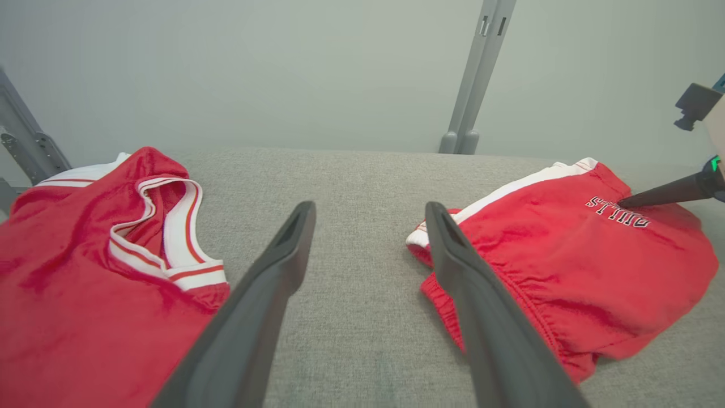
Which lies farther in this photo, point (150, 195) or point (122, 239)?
point (150, 195)

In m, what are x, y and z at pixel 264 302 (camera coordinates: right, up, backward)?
(-0.024, -0.027, -0.069)

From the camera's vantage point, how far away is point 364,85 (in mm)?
530

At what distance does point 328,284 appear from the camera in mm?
203

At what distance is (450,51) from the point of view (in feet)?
1.625

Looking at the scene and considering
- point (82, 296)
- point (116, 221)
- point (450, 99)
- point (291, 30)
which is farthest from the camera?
point (450, 99)

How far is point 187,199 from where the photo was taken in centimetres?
25.4

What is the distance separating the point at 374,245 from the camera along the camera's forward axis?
0.232 m

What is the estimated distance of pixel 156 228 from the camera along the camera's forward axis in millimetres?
216

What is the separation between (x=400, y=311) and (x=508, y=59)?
521mm

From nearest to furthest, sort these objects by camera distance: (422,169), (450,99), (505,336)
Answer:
(505,336)
(422,169)
(450,99)

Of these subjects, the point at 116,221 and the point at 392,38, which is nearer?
the point at 116,221

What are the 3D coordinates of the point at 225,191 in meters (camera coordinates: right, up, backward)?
(-0.136, 0.004, -0.274)

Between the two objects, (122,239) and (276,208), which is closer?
(122,239)

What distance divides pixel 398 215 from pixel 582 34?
0.525 metres

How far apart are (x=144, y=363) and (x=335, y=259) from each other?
0.128 meters

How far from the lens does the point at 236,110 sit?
0.557m

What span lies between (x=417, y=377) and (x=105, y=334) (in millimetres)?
177

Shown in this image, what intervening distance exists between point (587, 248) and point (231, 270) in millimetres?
271

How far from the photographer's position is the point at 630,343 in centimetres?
17.6

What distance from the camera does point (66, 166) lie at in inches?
23.18

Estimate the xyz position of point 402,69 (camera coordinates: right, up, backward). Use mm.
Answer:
(76, 234, -513)

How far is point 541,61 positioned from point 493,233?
0.464 meters
